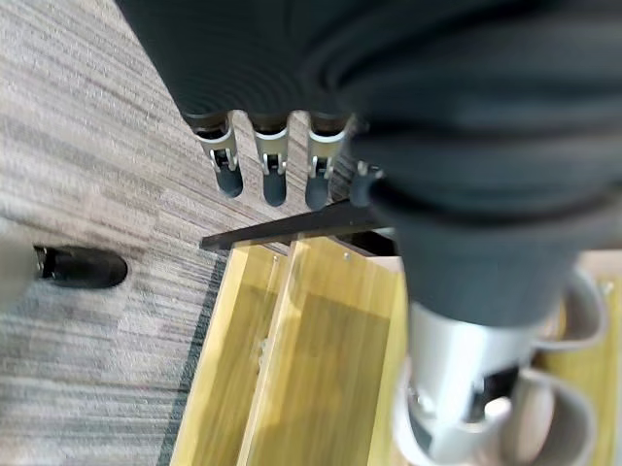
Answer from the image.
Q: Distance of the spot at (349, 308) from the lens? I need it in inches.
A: About 16.0 inches.
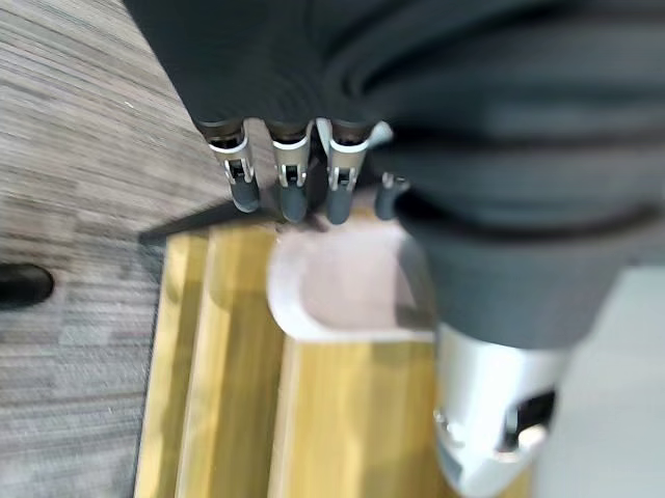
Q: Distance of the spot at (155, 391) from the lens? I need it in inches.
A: About 20.0 inches.
